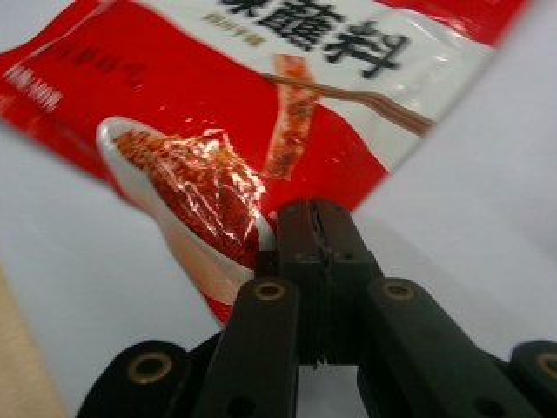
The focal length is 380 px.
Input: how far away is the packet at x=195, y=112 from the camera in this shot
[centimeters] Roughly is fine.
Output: 11 centimeters
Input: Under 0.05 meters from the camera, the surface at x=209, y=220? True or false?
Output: false
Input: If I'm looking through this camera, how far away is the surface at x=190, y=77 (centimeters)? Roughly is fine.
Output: 12 centimeters
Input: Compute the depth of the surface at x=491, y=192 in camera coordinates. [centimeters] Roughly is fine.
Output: 11 centimeters
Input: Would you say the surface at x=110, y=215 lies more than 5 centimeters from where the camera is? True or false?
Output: true
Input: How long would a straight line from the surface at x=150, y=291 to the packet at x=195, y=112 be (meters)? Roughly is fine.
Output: 0.06 meters
